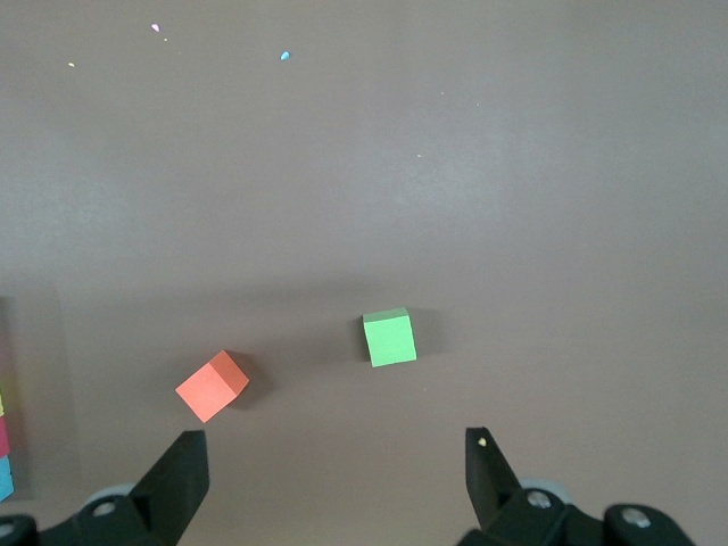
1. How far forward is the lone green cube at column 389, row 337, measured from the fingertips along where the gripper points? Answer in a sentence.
The forward offset of the lone green cube at column 389, row 337 from the gripper's fingertips along the gripper's axis is 39.6 centimetres.
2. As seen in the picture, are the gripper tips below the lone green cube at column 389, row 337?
Yes.
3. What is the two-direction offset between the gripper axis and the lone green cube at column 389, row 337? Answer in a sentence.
Aligning the claw with the lone green cube at column 389, row 337 in the gripper's frame takes 4.4 centimetres right and 6.6 centimetres down.
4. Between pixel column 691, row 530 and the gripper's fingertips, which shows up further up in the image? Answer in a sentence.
The gripper's fingertips are further up in the image.
